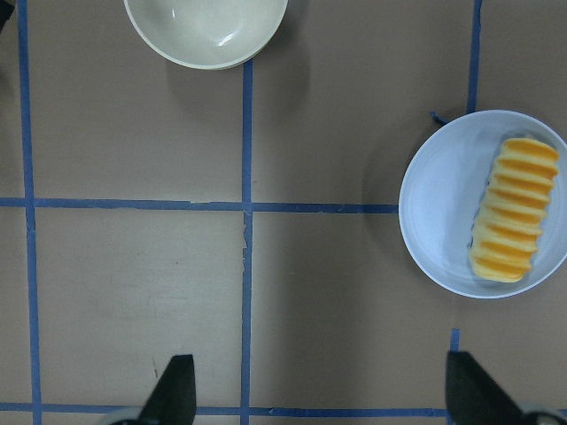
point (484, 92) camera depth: 449 mm
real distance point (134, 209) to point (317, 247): 208 mm
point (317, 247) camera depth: 461 mm
